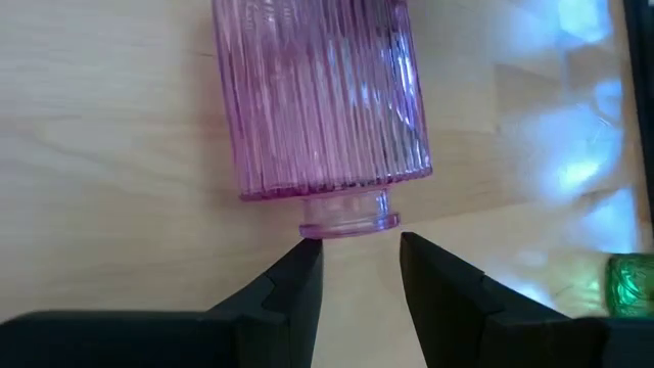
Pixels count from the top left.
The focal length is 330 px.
quick one: in the image, would the ribbed pink vase at (317, 55) go down or up to get to the green vase at (629, 267)? Return JSON.
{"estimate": "down"}
right or left: where does the green vase at (629, 267) have to go to get to the ribbed pink vase at (317, 55)? Return JSON.
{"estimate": "left"}
Depth check: is the ribbed pink vase at (317, 55) closer to or farther from the camera than the green vase at (629, 267) is? Answer closer or farther. Return JSON.
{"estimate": "closer"}
